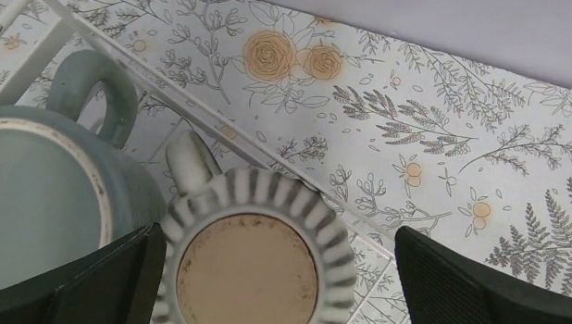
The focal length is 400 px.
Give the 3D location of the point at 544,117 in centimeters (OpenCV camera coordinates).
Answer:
(19.5, -3.4, 30.1)

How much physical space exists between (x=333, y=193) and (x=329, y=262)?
126mm

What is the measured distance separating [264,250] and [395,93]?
0.187 meters

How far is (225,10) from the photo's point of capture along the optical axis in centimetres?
30.5

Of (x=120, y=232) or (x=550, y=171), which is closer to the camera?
(x=120, y=232)

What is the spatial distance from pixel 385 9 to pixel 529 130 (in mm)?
141

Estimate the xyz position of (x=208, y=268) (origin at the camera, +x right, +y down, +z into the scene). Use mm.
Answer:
(-32, 44, 162)

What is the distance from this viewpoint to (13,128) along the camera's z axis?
0.160 m

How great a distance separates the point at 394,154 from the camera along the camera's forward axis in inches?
11.61

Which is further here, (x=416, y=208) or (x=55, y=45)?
(x=416, y=208)

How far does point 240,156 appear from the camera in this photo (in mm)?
293

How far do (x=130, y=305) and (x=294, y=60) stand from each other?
0.228m

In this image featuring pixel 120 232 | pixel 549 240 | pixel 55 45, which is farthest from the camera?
pixel 549 240

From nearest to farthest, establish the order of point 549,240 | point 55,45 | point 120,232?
1. point 120,232
2. point 55,45
3. point 549,240

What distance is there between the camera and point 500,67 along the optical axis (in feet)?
1.001

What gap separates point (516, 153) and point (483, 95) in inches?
1.95

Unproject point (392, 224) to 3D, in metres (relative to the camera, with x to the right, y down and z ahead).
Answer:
(0.078, 0.046, 0.289)

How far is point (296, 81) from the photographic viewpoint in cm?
30.0

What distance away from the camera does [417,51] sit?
30.5 cm

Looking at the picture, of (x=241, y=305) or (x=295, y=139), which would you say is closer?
(x=241, y=305)

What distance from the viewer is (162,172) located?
290 millimetres

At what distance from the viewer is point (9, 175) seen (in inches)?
6.31

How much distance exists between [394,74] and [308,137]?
0.081m
